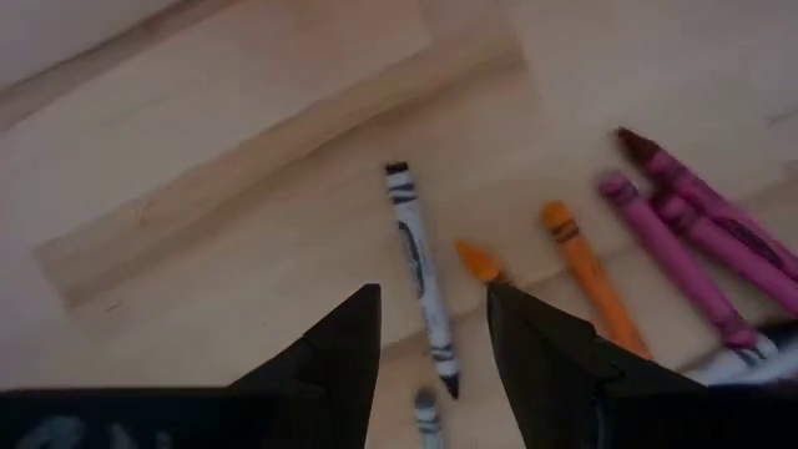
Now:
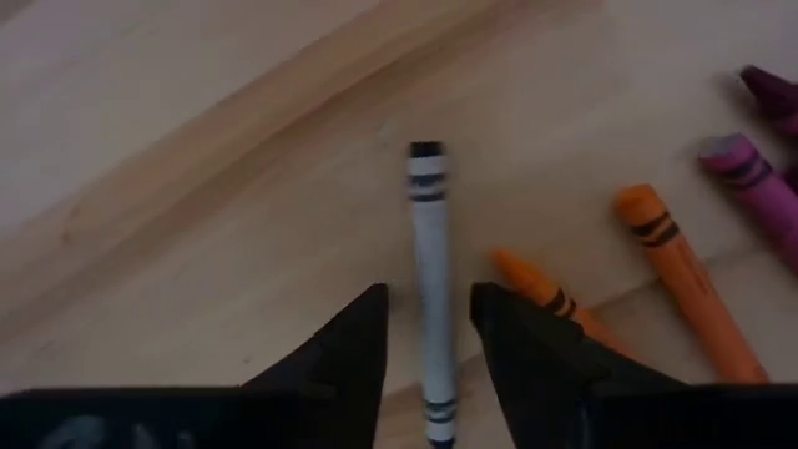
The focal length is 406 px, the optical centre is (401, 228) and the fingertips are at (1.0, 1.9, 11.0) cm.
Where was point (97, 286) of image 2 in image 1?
[162, 260]
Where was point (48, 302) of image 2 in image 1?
[122, 270]
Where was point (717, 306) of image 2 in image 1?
[606, 285]
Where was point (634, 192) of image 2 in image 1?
[551, 206]
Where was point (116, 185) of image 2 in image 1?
[185, 188]
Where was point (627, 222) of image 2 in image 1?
[547, 226]
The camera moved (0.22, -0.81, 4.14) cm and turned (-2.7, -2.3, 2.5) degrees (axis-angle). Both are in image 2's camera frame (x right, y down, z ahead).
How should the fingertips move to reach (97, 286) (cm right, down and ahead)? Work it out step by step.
Same point in image 1: (162, 260)
Lens distortion: small
Corrected for the turn = (162, 260) rotated by (2.7, 2.3, -2.5) degrees = (185, 250)
Disparity in x = 185 - 97 = 88 px
Pixels from centre = 185 - 401 = -216 px
Depth = (focal length * move right - pixels from centre * move ahead) / disparity = (406 * 0.22 - (-216) * 4.14) / 88 = (89.32 - (-894.24)) / 88 = 983.56 / 88 = 11.2 cm
Right of the camera = (x - centre x) * depth / focal length = (97 - 401) * 11.2 / 406 = -8.4 cm
Down from the camera = (y - centre y) * depth / focal length = (286 - 228) * 11.2 / 406 = 1.6 cm
From the fingertips = (right, down, depth) - fingertips = (-8.4, 1.6, 11.2) - (1.0, 1.9, 11.0) = (-9.4, -0.3, 0.2) cm
Between the fingers? no
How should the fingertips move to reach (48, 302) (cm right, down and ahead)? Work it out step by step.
Same point in image 1: (122, 270)
Lens distortion: small
Corrected for the turn = (122, 270) rotated by (2.7, 2.3, -2.5) degrees = (148, 261)
Disparity in x = 148 - 48 = 100 px
Pixels from centre = 148 - 401 = -253 px
Depth = (focal length * move right - pixels from centre * move ahead) / disparity = (406 * 0.22 - (-253) * 4.14) / 100 = (89.32 - (-1047.42)) / 100 = 1136.74 / 100 = 11.4 cm
Right of the camera: about -10.1 cm
Down from the camera: about 2.1 cm
From the fingertips = (right, down, depth) - fingertips = (-10.1, 2.1, 11.4) - (1.0, 1.9, 11.0) = (-11.1, 0.2, 0.4) cm
Between the fingers? no
